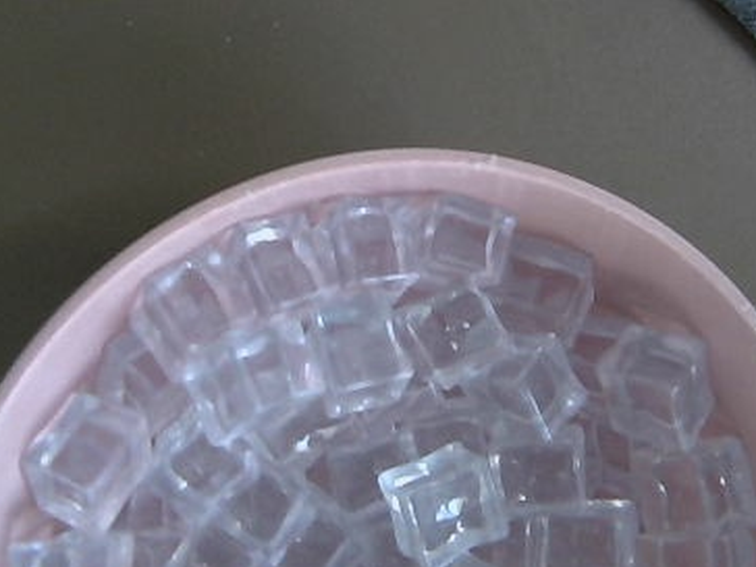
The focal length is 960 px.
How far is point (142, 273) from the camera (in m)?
0.215
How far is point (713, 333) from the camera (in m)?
0.235
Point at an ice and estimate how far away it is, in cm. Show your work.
Location: (88, 460)
Opposite edges: (43, 431), (131, 486)
Size in pixels = √((131 − 43)² + (486 − 431)²) = 104 px
Physical size ≈ 2.6 cm
Distance from the camera = focal length × physical size / size in pixels = 960 × 2.6 / 104 = 24.0 cm
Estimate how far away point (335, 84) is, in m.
0.303
